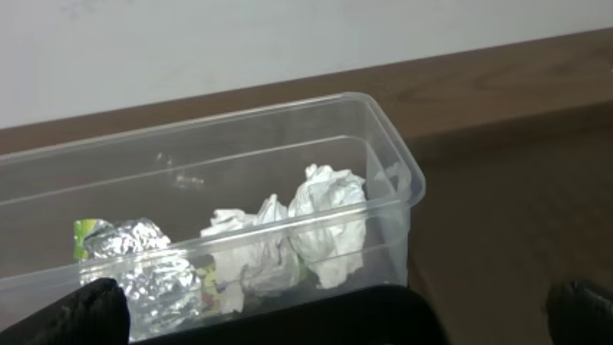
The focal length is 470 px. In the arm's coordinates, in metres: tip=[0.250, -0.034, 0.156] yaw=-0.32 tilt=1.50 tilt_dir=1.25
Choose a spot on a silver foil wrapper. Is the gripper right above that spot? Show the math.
Silver foil wrapper: pixel (157, 279)
Spot straight below the gripper: below the image
Error right in the image ≈ -0.094 m
Error up in the image ≈ 0.097 m
Image right, in the arm's axes = (cos(yaw), sin(yaw)) = (cos(-0.32), sin(-0.32)) = (0.949, -0.315)
Image up, in the arm's axes = (-sin(yaw), cos(yaw)) = (0.315, 0.949)
Move = error right × image right + error up × image up = -0.094 × (0.949, -0.315) + 0.097 × (0.315, 0.949) = (-0.059, 0.122) m
Goal = tip + move = (0.250, -0.034) + (-0.059, 0.122) = (0.191, 0.088) m
Length of the move = √((-0.059)² + 0.122²) = 0.136 m
Lined up (within 0.02 m)? 0.136 ≥ 0.02, so no
